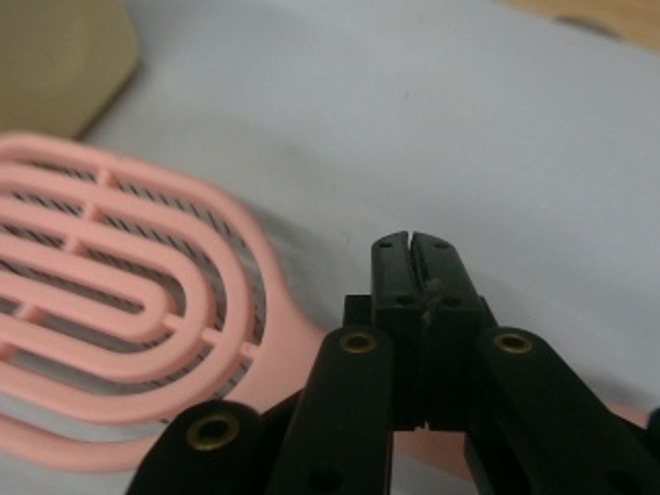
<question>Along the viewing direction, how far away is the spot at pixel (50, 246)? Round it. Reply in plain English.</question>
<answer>Looking through the camera, the spot at pixel (50, 246) is about 12 cm away.</answer>
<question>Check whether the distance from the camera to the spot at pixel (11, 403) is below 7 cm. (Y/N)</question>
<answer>N.</answer>
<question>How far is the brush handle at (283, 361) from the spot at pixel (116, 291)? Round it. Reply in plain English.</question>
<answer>The 3D distance between the brush handle at (283, 361) and the spot at pixel (116, 291) comes to 4 cm.</answer>
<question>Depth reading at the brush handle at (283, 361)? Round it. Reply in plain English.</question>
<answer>The brush handle at (283, 361) is at a depth of 11 cm.</answer>
